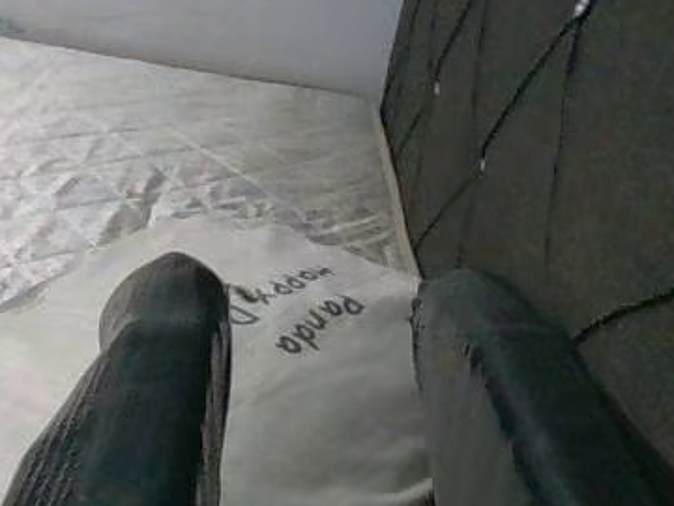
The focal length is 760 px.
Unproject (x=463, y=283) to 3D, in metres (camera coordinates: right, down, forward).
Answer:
(0.015, 0.004, 0.093)

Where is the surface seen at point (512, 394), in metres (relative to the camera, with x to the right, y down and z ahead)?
(0.016, 0.013, 0.071)

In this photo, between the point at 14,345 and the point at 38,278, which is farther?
the point at 38,278

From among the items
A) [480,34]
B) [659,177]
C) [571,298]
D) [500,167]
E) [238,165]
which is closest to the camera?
[659,177]

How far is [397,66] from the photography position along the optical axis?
4.261ft

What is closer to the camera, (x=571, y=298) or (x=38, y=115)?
(x=571, y=298)

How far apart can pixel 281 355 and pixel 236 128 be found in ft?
2.58

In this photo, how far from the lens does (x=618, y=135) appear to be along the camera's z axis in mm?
474

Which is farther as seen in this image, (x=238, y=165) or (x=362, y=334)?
(x=238, y=165)

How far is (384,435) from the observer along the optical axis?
0.46 m

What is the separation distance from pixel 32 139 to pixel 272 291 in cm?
65.4

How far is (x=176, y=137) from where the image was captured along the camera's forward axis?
1.12 m

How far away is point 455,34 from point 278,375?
60.0 centimetres

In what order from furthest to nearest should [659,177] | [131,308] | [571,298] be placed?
[571,298] > [659,177] > [131,308]

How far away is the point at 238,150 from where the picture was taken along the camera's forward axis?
1121 millimetres

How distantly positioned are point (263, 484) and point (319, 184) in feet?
2.37

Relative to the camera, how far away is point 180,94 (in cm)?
127.3

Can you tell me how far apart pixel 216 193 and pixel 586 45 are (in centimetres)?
56.2

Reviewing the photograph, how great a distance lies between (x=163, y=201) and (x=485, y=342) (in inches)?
35.39

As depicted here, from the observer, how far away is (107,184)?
3.120 feet

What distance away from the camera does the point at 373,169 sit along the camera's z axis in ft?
3.77

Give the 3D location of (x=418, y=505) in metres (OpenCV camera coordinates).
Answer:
(0.048, 0.150, 0.456)

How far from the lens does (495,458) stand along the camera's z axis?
0.233 feet
